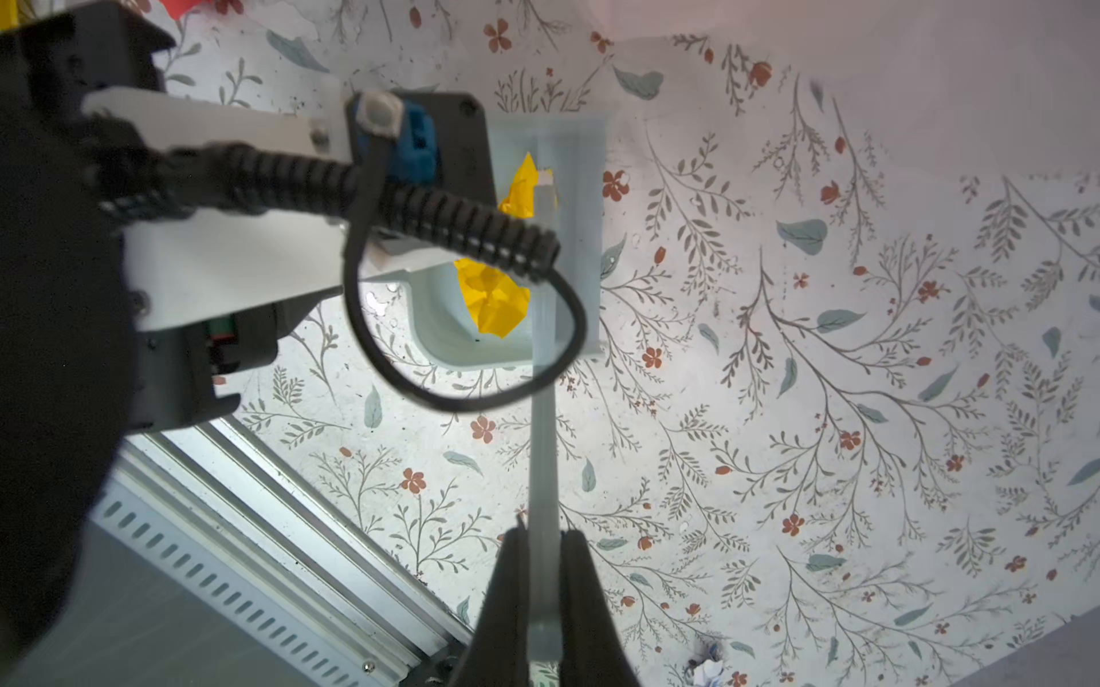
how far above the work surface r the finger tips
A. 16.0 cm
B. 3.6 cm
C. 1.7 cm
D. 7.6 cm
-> A
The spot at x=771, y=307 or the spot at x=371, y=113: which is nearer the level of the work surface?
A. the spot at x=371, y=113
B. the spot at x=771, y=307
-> B
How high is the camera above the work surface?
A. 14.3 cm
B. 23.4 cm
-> B
